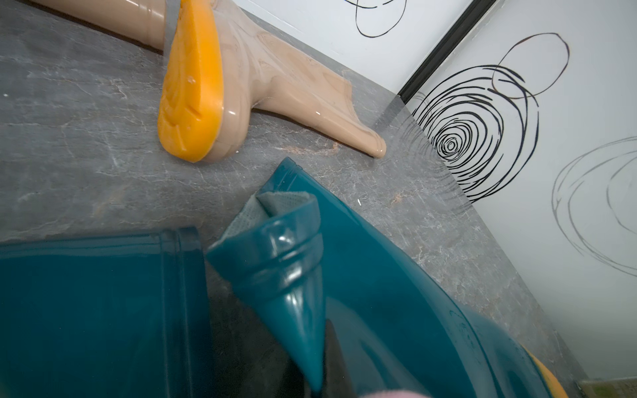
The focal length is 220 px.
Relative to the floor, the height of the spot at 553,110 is 18 centimeters.
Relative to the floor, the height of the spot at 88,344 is 2 centimeters.
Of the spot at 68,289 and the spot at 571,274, the spot at 571,274 is higher.
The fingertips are 6 centimeters off the floor.
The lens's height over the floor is 15 centimeters.
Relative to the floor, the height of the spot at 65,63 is 0 centimeters.
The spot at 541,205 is 8 centimeters above the floor.
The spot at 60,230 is 0 centimeters above the floor.
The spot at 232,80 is 8 centimeters above the floor.
